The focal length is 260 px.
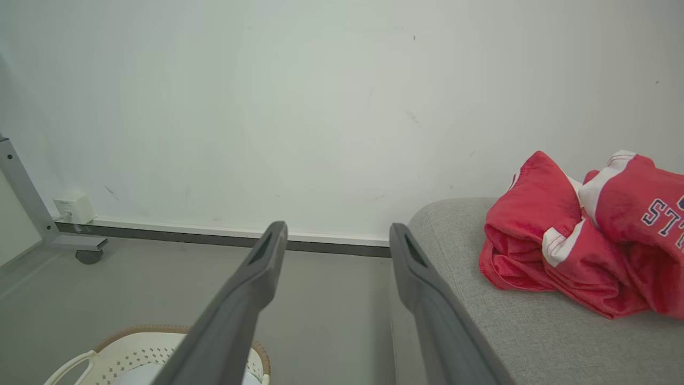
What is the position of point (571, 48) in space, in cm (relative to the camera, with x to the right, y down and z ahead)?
(48.3, -34.5, 51.0)

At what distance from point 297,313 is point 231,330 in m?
0.628

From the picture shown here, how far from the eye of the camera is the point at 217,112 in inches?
25.65

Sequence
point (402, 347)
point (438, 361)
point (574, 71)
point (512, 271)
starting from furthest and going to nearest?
point (574, 71) > point (402, 347) > point (512, 271) > point (438, 361)

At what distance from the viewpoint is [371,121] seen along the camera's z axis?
24.74 inches

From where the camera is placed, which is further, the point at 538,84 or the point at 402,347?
the point at 538,84

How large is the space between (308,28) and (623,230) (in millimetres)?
613

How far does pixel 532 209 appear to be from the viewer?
0.269 m

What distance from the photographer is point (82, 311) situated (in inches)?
24.71

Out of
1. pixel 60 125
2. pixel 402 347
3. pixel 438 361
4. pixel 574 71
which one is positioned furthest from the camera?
pixel 60 125

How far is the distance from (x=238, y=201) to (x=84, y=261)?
0.511m

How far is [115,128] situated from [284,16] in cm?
55.5

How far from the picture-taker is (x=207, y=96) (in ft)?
2.079

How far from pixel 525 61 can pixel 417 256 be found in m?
0.665

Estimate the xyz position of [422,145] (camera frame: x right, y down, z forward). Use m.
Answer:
(0.203, -0.169, 0.644)

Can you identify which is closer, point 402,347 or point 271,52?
point 402,347

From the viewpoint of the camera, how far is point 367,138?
0.649 m

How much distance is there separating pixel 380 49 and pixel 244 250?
68.4cm

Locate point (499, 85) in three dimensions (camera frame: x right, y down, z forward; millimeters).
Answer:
(352, -282, 561)

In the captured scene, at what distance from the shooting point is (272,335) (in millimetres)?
596

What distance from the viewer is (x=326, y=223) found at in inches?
30.97

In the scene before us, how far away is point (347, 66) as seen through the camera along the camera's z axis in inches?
22.58

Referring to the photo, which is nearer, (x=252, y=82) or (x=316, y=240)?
(x=252, y=82)
